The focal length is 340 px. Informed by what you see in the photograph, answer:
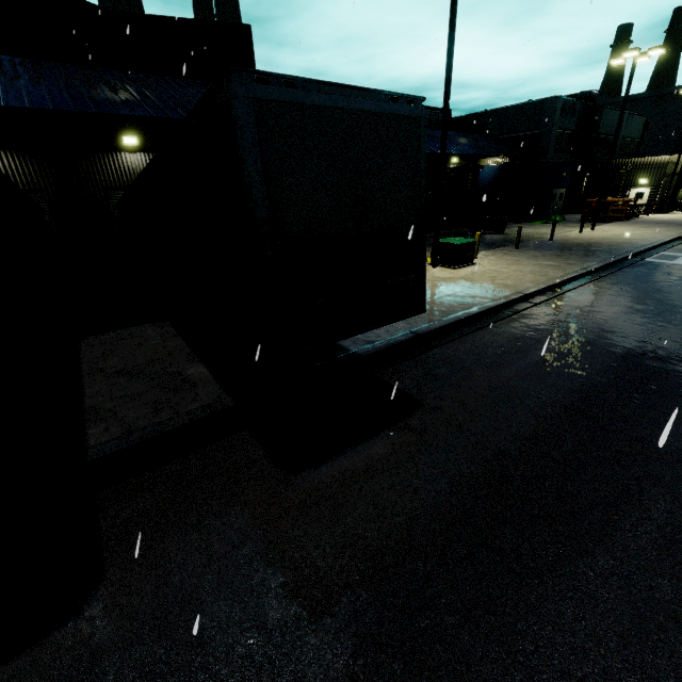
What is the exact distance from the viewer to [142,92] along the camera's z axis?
12.0m

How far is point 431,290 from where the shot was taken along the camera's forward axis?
11.8 meters

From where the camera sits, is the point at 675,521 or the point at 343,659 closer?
the point at 343,659

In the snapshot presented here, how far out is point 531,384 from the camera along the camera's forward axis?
662 centimetres

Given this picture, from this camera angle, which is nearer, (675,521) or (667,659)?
(667,659)

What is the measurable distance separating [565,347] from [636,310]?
4153mm

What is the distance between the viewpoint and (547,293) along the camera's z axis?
1162cm

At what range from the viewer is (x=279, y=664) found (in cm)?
285

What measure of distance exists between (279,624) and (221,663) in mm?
524

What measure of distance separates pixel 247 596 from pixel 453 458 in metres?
3.08

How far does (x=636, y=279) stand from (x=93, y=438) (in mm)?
17433

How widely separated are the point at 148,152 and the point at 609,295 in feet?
63.0

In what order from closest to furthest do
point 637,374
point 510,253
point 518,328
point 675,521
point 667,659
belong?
1. point 667,659
2. point 675,521
3. point 637,374
4. point 518,328
5. point 510,253

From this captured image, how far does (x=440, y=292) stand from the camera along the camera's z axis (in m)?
11.5

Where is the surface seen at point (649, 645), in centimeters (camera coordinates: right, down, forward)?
(260, 257, 288)

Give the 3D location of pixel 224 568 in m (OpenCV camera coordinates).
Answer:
(-1.23, 2.40, 3.59)

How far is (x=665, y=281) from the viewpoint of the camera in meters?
12.6

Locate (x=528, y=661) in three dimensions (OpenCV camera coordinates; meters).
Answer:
(1.54, 2.64, 2.81)

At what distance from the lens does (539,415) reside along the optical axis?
18.9 feet

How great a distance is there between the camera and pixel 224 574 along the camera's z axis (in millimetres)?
3529

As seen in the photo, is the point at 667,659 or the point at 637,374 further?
the point at 637,374

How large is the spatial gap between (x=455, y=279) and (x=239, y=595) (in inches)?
474

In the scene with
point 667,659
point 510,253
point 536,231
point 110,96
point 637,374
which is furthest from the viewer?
point 536,231
